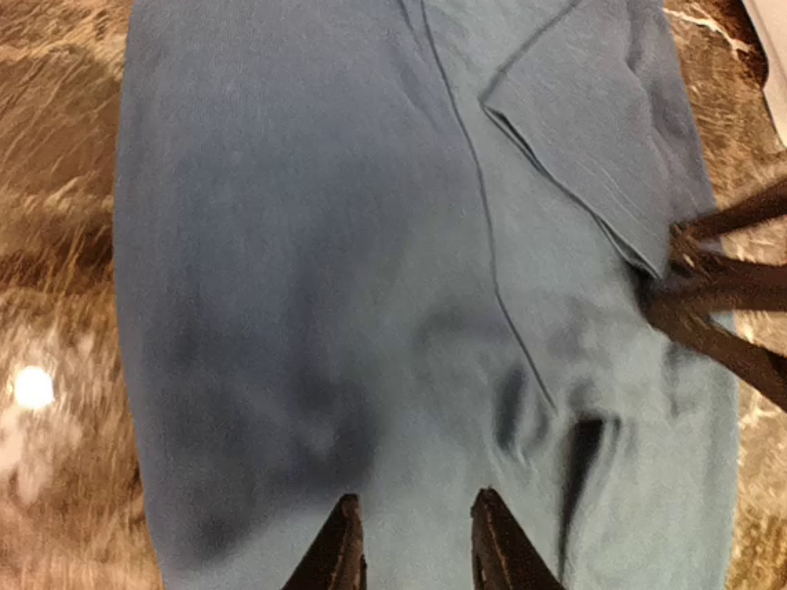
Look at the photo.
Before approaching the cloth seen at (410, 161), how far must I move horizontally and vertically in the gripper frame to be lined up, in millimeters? left 2 and up 59
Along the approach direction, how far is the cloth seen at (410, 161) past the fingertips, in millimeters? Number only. 71
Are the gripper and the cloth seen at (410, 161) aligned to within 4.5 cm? No.
